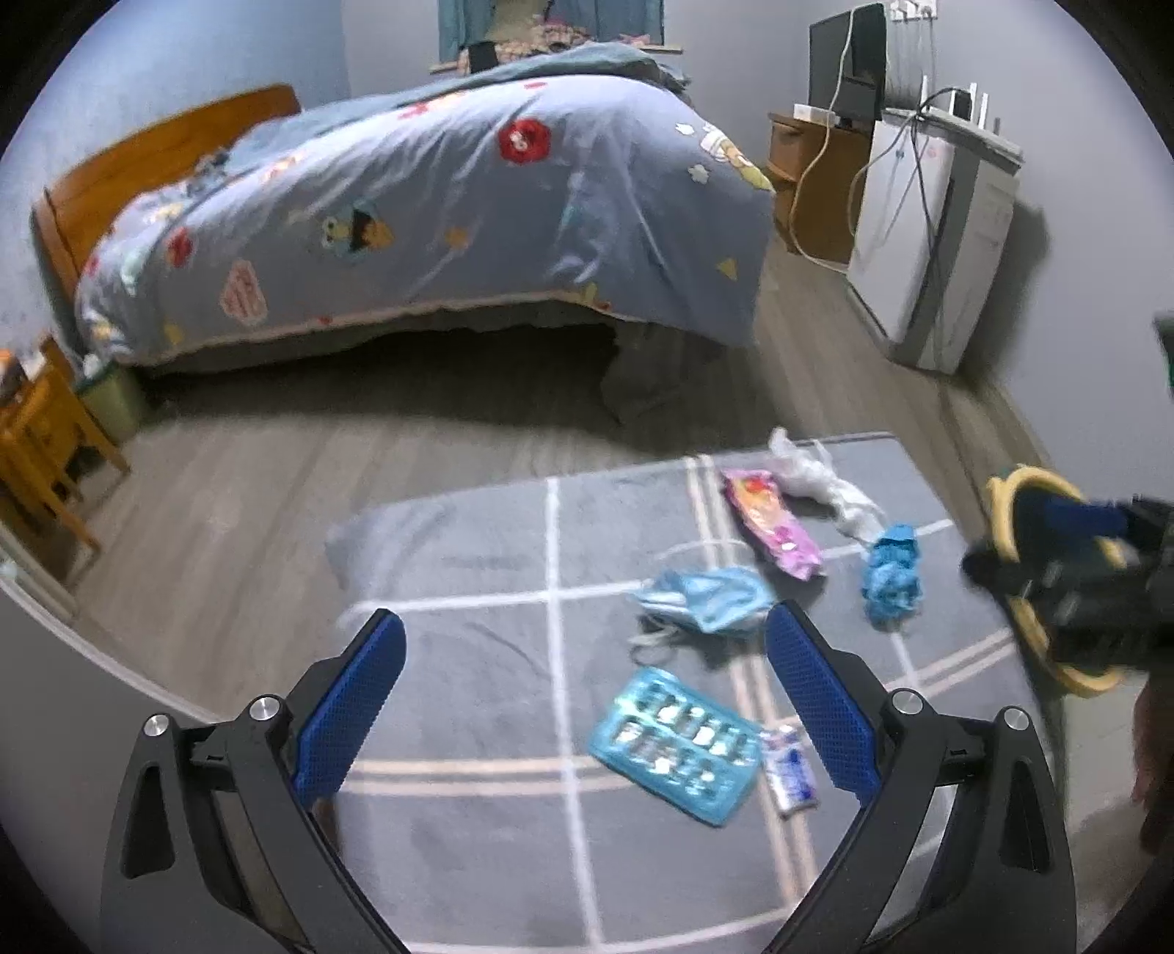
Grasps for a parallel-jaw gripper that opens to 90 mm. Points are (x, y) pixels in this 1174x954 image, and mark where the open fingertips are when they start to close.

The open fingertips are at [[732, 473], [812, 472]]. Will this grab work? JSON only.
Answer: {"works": false, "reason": "slips"}

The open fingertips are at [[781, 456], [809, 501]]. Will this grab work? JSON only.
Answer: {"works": false, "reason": "finger_hits_object"}

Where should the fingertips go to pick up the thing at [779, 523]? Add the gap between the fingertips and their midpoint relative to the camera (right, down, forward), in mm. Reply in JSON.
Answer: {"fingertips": [[723, 525], [813, 529]], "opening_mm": 75, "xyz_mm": [138, 32, 322]}

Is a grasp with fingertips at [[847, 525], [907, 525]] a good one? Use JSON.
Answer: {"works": false, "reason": "slips"}

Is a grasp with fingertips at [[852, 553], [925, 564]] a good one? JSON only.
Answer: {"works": true}

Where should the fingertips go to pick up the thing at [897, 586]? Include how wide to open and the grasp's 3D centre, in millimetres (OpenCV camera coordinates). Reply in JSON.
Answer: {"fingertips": [[860, 539], [916, 620]], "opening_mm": 82, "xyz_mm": [229, 71, 283]}

